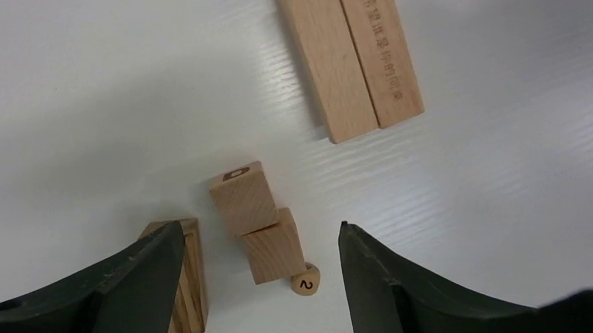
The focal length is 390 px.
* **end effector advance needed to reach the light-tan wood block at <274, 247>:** 27 millimeters
